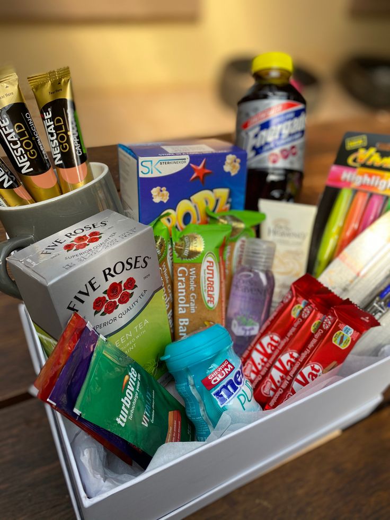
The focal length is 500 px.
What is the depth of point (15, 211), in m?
0.42
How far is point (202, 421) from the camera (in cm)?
43.4
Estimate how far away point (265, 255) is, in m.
0.56
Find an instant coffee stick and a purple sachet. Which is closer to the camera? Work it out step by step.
Instant coffee stick: pixel (62, 127), depth ≈ 44.1 cm
Purple sachet: pixel (72, 390), depth ≈ 37.1 cm
Depths: 37.1 < 44.1
Closer to the camera: purple sachet
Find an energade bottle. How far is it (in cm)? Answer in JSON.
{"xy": [272, 131], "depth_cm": 57.1}
